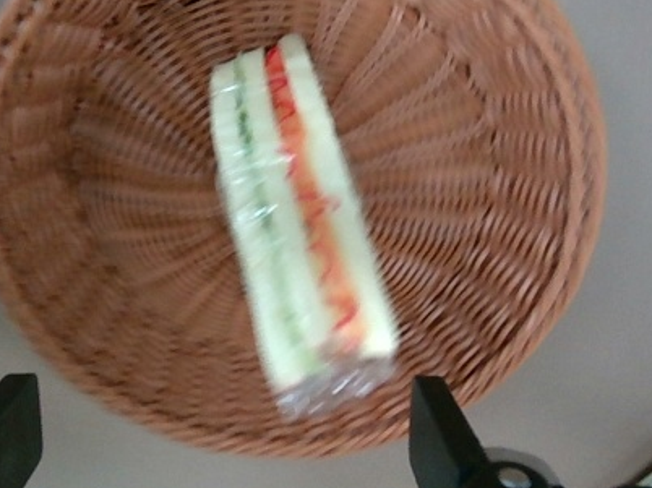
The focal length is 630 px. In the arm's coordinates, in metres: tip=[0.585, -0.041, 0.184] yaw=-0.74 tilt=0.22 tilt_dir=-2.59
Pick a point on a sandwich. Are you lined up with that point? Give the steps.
Sandwich: at (295, 224)
Where the gripper would land: (258, 234)
Error right in the image ≈ 0.016 m
Error up in the image ≈ 0.004 m
Image right, in the arm's axes = (cos(yaw), sin(yaw)) = (cos(-0.74), sin(-0.74)) = (0.738, -0.674)
Image up, in the arm's axes = (-sin(yaw), cos(yaw)) = (0.674, 0.738)
Move = error right × image right + error up × image up = 0.016 × (0.738, -0.674) + 0.004 × (0.674, 0.738) = (0.015, -0.008) m
Goal = tip + move = (0.585, -0.041) + (0.015, -0.008) = (0.600, -0.049) m
Length of the move = √(0.015² + (-0.008)²) = 0.017 m
Lined up (within 0.02 m)? 0.017 < 0.02, so yes
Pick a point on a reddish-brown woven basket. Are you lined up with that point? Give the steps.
Reddish-brown woven basket: at (62, 273)
Where the gripper would land: (258, 234)
Error right in the image ≈ -0.108 m
Error up in the image ≈ -0.055 m
Image right, in the arm's axes = (cos(yaw), sin(yaw)) = (cos(-0.74), sin(-0.74)) = (0.738, -0.674)
Image up, in the arm's axes = (-sin(yaw), cos(yaw)) = (0.674, 0.738)
Move = error right × image right + error up × image up = -0.108 × (0.738, -0.674) + (-0.055) × (0.674, 0.738) = (-0.117, 0.032) m
Goal = tip + move = (0.585, -0.041) + (-0.117, 0.032) = (0.468, -0.009) m
Length of the move = √((-0.117)² + 0.032²) = 0.121 m
Lined up (within 0.02 m)? 0.121 ≥ 0.02, so no
